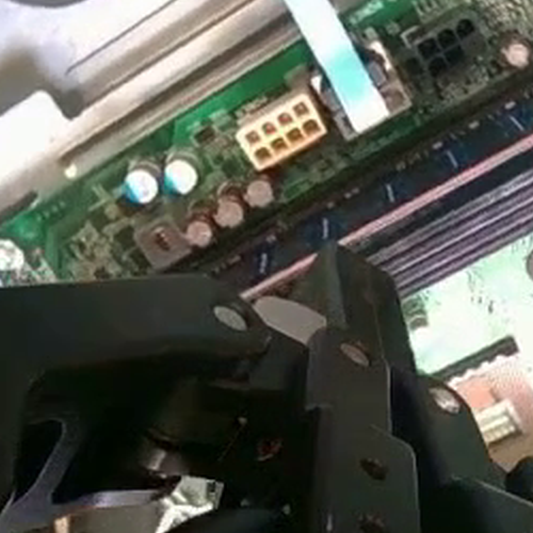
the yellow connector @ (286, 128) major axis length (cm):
1.9
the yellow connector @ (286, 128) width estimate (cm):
1.2
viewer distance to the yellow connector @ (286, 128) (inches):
7.4
